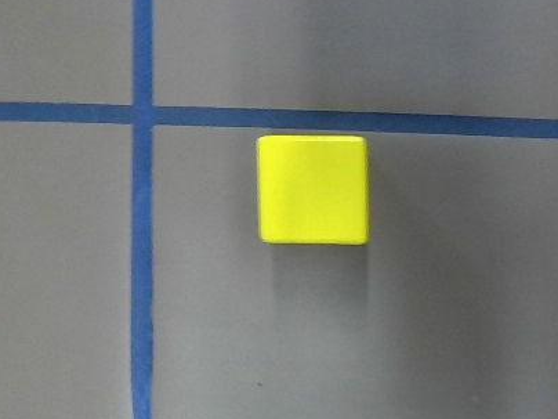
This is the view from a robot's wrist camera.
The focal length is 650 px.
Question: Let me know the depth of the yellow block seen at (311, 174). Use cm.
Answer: 29.5 cm

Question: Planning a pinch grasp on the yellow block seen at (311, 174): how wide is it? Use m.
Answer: 0.049 m

